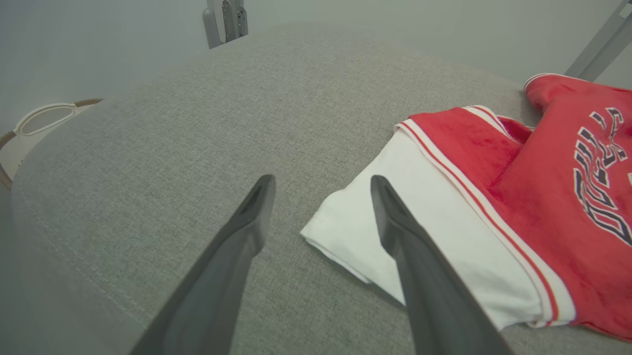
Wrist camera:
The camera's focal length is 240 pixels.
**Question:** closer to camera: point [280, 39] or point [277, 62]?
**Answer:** point [277, 62]

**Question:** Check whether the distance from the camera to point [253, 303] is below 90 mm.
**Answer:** no

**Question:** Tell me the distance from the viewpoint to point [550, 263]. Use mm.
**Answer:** 131 mm

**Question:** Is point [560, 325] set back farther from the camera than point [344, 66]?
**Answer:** no

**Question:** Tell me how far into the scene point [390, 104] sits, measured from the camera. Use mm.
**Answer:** 246 mm

